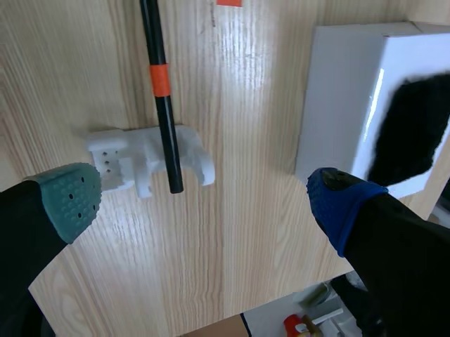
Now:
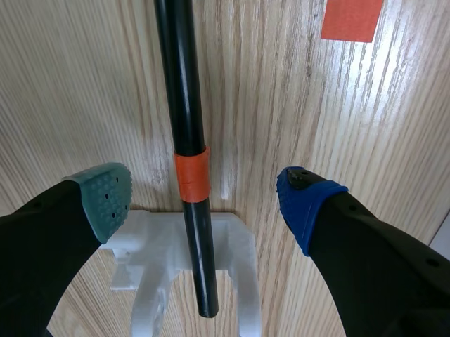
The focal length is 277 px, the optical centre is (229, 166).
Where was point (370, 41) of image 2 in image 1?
[241, 6]
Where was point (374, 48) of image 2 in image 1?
[244, 10]
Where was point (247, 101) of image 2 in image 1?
[182, 43]
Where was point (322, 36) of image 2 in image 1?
[217, 3]
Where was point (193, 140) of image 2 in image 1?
[161, 54]
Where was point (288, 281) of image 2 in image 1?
[224, 182]
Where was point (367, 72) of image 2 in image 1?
[243, 23]
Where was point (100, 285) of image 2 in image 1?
hidden
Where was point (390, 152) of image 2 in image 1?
[264, 71]
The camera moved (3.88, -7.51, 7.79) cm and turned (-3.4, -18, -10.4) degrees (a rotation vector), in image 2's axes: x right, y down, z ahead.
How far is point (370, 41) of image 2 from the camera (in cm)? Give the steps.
Same point in image 1: (241, 6)
Lens distortion: small
Corrected for the turn = (241, 6) rotated by (3.4, 18, 10.4) degrees = (370, -18)
Disparity in y = -18 - 41 = -59 px
Pixels from centre = -18 - 166 = -184 px
Depth = (focal length * move down - pixels from centre * move ahead) / disparity = (277 * (-7.51) - (-184) * 7.79) / (-59) = (-2080.27 - (-1433.36)) / (-59) = -646.91 / (-59) = 11.0 cm
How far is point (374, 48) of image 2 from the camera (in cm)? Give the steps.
Same point in image 1: (244, 10)
Lens distortion: small
Corrected for the turn = (244, 10) rotated by (3.4, 18, 10.4) degrees = (372, -13)
Disparity in y = -13 - 48 = -61 px
Pixels from centre = -13 - 166 = -179 px
Depth = (focal length * move down - pixels from centre * move ahead) / disparity = (277 * (-7.51) - (-179) * 7.79) / (-61) = (-2080.27 - (-1394.41)) / (-61) = -685.86 / (-61) = 11.2 cm
